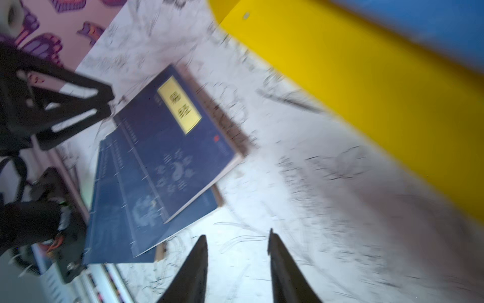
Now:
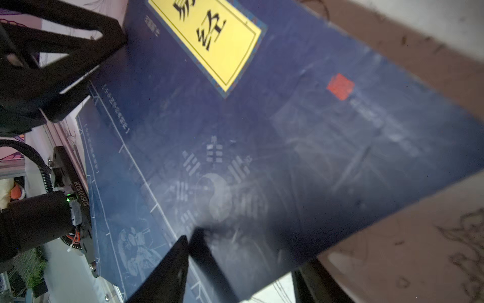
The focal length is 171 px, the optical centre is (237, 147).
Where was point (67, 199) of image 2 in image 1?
[59, 206]
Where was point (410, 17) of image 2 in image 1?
[262, 108]
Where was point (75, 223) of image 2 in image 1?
[61, 227]
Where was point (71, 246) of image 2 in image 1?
[27, 269]
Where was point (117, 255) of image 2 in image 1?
[130, 217]
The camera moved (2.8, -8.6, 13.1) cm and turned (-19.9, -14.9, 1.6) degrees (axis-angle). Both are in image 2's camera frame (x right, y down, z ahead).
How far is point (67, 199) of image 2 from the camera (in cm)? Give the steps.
In image 1: (59, 206)
Lens distortion: small
Without the rotation = (59, 206) rotated by (19.9, 14.9, -1.6) degrees = (140, 143)
Shift in x = 140 - 67 = 73 px
Pixels from centre = 140 - 237 = -97 px
Depth = (focal length * move right - pixels from centre * move ahead) / shift = (171 * 2.8 - (-97) * 13.1) / 73 = (478.8 - (-1270.7)) / 73 = 1749.5 / 73 = 24.0 cm
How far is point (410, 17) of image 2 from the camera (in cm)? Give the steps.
In image 1: (262, 108)
Lens distortion: small, but non-square pixels can throw off triangulation
Depth by eye ≈ 6.3 cm
